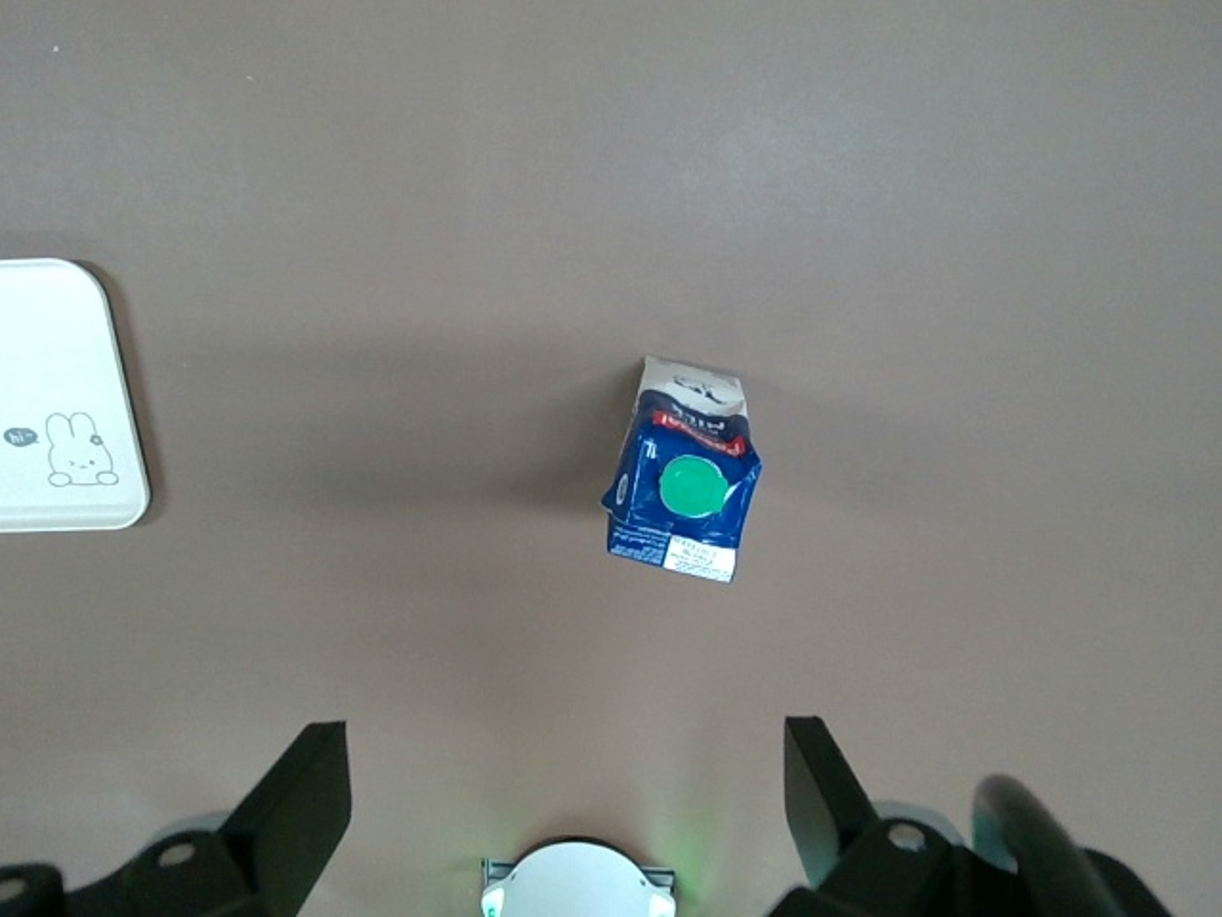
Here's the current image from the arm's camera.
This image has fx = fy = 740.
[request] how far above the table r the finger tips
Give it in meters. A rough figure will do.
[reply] About 0.43 metres
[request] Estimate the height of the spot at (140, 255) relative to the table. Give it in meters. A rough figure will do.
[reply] About 0.00 metres
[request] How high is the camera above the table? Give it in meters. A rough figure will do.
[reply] About 0.57 metres
